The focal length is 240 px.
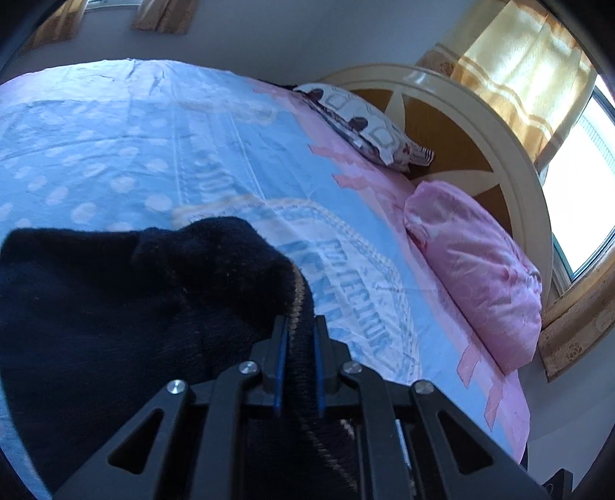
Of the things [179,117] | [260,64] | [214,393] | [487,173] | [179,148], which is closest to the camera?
[214,393]

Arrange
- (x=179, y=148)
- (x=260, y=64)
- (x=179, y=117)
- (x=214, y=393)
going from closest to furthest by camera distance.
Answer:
(x=214, y=393) → (x=179, y=148) → (x=179, y=117) → (x=260, y=64)

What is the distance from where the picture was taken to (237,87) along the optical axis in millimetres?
581

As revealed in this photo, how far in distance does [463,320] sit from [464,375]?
0.133m

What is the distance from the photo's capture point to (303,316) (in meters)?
0.114

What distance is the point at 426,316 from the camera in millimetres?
328

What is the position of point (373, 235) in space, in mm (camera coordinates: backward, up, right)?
(-367, 44, 120)

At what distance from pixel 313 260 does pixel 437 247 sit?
29.5cm

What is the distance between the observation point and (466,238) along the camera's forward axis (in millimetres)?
377

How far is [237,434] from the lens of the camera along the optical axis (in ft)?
0.156

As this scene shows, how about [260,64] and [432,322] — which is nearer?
[432,322]

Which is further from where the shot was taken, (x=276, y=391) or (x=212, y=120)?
(x=212, y=120)

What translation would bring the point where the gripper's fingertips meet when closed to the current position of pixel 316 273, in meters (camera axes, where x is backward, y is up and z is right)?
(-0.116, 0.022, 0.018)

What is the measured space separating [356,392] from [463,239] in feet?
1.457

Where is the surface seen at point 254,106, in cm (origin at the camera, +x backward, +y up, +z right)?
(-50.4, 40.4, -11.9)

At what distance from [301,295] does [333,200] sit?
0.277 m

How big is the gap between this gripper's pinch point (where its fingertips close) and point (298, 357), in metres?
0.032

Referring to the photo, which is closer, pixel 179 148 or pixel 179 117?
pixel 179 148

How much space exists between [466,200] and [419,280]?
0.758 ft

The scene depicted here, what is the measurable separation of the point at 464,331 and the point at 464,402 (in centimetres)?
15.6

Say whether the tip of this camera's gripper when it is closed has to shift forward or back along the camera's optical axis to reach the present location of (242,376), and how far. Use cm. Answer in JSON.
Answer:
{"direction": "back", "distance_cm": 6.0}

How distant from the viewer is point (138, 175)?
21.2 centimetres

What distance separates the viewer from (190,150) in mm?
280

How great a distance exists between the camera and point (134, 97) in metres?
0.296

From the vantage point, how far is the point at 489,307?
350 mm

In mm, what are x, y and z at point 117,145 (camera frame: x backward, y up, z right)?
(-216, 157, -247)

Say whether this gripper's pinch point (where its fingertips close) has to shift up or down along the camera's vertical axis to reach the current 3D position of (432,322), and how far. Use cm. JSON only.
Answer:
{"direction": "down", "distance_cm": 6.5}
